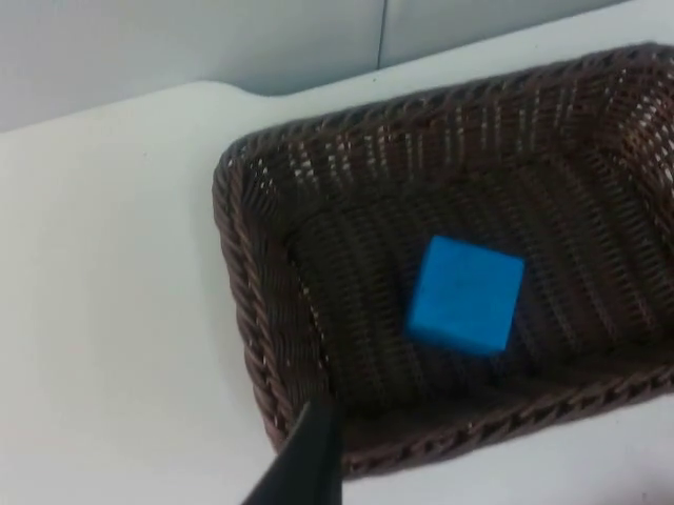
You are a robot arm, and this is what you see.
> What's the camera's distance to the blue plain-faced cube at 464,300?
Approx. 32.8 cm.
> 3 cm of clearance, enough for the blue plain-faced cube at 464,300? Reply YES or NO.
NO.
